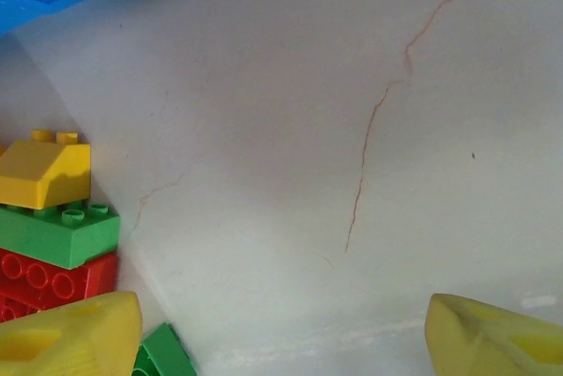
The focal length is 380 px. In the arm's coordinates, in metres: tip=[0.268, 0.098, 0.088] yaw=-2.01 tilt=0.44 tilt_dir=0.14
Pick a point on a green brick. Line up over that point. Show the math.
Green brick: pixel (162, 368)
Going straight down, the gripper lands at: (326, 237)
Offset right in the picture ≈ -0.071 m
Offset up in the picture ≈ -0.062 m
Picture right, in the arm's axes = (cos(yaw), sin(yaw)) = (cos(-2.01), sin(-2.01)) = (-0.425, -0.905)
Picture up, in the arm's axes = (-sin(yaw), cos(yaw)) = (0.905, -0.425)
Move = offset right × picture right + offset up × picture up = -0.071 × (-0.425, -0.905) + (-0.062) × (0.905, -0.425) = (-0.026, 0.091) m
Target = tip + move = (0.268, 0.098) + (-0.026, 0.091) = (0.242, 0.189) m
Distance to move = √((-0.026)² + 0.091²) = 0.095 m
Already lined up (within 0.02 m)? 0.095 ≥ 0.02, so no
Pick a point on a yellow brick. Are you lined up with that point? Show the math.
Yellow brick: pixel (37, 172)
Going straight down, the gripper lands at: (326, 237)
Offset right in the picture ≈ -0.126 m
Offset up in the picture ≈ 0.027 m
Picture right, in the arm's axes = (cos(yaw), sin(yaw)) = (cos(-2.01), sin(-2.01)) = (-0.425, -0.905)
Picture up, in the arm's axes = (-sin(yaw), cos(yaw)) = (0.905, -0.425)
Move = offset right × picture right + offset up × picture up = -0.126 × (-0.425, -0.905) + 0.027 × (0.905, -0.425) = (0.078, 0.103) m
Target = tip + move = (0.268, 0.098) + (0.078, 0.103) = (0.346, 0.201) m
Distance to move = √(0.078² + 0.103²) = 0.129 m
Lined up (within 0.02 m)? 0.129 ≥ 0.02, so no
